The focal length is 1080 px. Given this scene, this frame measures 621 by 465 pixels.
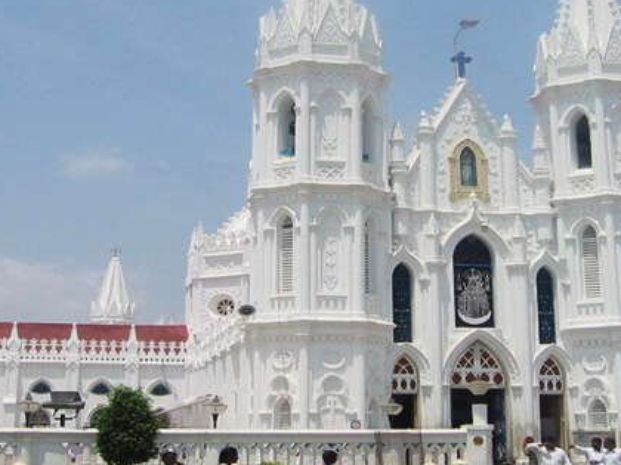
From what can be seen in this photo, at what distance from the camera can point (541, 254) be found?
130 feet

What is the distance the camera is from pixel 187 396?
196 ft

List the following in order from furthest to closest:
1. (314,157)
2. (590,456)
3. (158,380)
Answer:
(158,380)
(314,157)
(590,456)

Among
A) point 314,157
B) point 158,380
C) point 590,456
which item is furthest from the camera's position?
point 158,380

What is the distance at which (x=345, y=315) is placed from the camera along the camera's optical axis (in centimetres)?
3607

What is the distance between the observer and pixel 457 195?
40.3 m

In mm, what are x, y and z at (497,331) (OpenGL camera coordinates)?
(6767, -3579, -39062)

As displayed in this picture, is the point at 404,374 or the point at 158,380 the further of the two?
the point at 158,380

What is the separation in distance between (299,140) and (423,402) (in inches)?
399

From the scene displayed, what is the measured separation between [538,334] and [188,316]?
31.6 meters

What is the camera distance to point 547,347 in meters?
38.9

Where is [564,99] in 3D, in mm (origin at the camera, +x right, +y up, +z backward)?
(9539, 5004, -40302)

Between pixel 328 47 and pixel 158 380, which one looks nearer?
pixel 328 47

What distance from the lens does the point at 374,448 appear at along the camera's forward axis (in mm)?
26471

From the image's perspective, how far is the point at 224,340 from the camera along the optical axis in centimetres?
4548

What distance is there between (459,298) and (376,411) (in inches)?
216

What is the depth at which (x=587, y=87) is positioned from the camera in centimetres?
3969

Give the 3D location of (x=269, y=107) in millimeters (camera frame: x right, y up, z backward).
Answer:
(-1452, 4495, -38454)

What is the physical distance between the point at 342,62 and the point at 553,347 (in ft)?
41.9

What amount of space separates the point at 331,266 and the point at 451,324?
5291mm

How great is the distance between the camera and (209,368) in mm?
51089

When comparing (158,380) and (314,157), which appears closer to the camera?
(314,157)

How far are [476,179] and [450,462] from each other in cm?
1663
